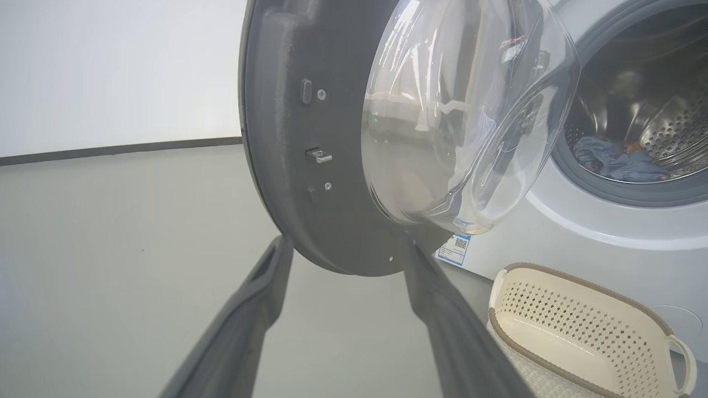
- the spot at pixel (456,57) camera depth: 21.7 cm.
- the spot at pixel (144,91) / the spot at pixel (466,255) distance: 139.3 cm.
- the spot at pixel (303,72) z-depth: 17.9 cm.
